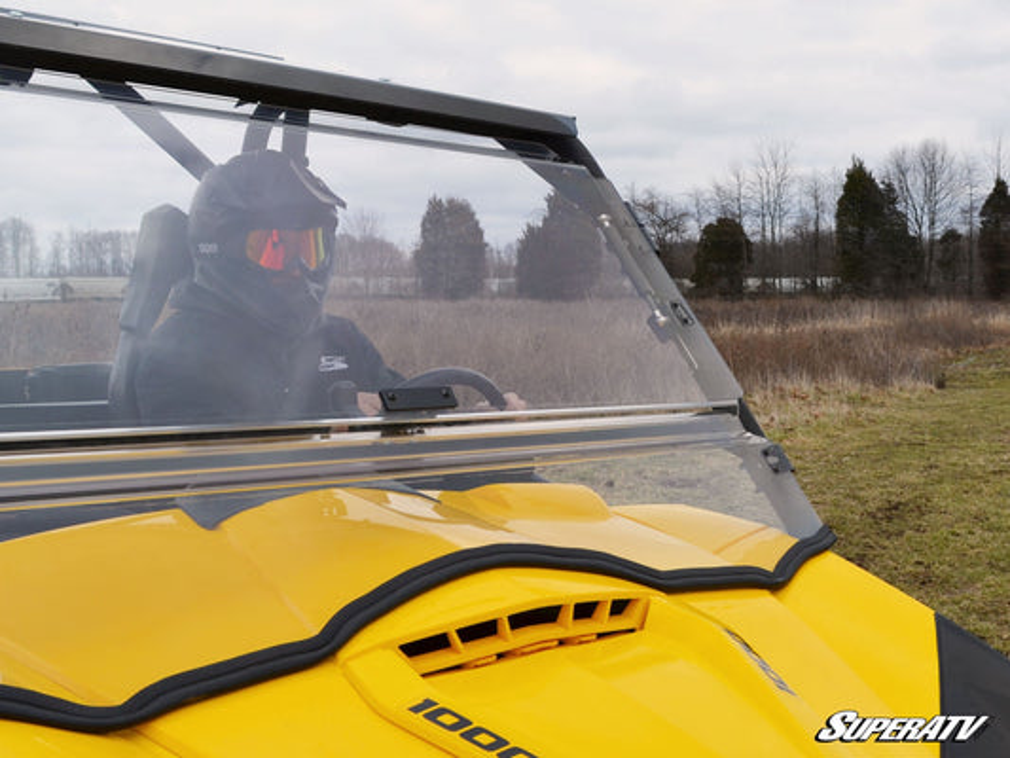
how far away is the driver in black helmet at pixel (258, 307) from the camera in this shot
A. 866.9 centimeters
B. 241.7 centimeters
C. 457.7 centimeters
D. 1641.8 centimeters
B
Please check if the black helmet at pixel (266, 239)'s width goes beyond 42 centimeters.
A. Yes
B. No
B
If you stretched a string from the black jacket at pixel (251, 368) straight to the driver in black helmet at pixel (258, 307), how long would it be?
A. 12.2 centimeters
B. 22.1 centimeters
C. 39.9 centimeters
A
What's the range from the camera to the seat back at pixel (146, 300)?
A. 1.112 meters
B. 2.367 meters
B
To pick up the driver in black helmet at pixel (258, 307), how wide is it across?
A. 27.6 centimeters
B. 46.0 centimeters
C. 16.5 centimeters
B
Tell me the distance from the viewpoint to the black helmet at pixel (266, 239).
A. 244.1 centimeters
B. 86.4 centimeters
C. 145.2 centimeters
A
